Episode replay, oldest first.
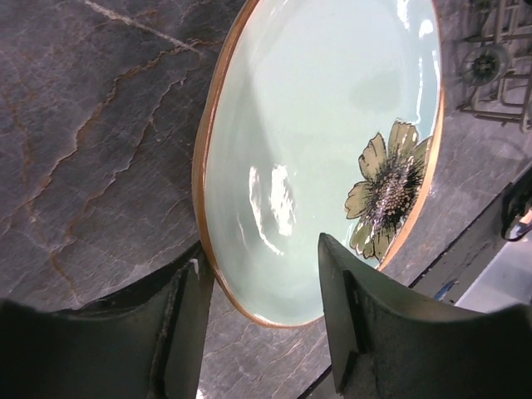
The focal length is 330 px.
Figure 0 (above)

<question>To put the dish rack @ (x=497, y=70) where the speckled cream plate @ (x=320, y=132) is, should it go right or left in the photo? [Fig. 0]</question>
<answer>Left.</answer>
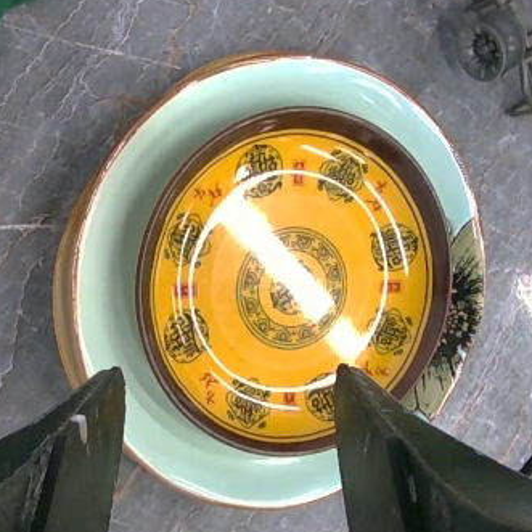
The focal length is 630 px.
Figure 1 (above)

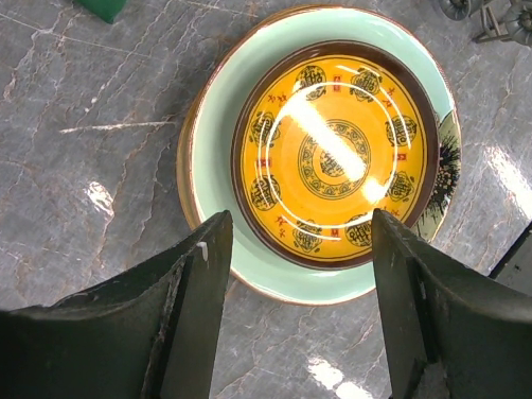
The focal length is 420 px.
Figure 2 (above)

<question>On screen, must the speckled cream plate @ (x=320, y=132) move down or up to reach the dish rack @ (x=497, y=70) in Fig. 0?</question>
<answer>Up.</answer>
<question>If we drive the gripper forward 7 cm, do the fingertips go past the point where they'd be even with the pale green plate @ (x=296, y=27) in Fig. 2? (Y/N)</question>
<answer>N.</answer>
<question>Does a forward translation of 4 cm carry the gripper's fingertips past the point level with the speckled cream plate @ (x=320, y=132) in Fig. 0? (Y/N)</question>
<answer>N.</answer>
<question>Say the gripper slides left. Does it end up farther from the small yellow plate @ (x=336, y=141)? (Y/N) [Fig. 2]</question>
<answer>Y.</answer>
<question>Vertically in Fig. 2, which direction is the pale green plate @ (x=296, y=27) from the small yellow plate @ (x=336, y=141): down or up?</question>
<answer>Up.</answer>
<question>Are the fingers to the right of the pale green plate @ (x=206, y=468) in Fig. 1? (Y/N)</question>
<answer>Y.</answer>
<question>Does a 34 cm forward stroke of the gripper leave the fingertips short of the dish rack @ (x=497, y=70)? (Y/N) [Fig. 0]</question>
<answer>N.</answer>
